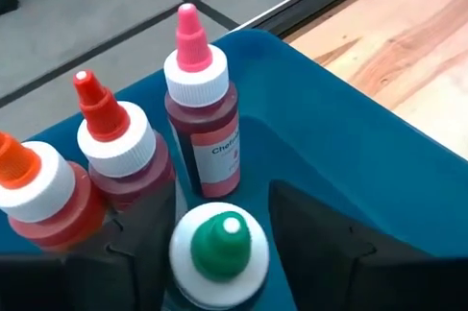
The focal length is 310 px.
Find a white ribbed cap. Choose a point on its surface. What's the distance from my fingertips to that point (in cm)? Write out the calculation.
Where the fingertips would meet: pixel (225, 195), depth ≈ 11.0 cm
White ribbed cap: pixel (197, 88), depth ≈ 12.6 cm
Ahead = object depth − fingertip depth = 12.6 − 11.0 = 1.6 cm
Right of the fingertips ≈ -1.0 cm
Down from the fingertips ≈ -4.0 cm
Straight-line distance = √(ahead² + right² + down²) = √(1.6² + (-1.0)² + (-4.0)²) = 4.4 cm
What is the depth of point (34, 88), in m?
1.62
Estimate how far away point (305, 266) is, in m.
0.08
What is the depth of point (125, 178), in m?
0.11
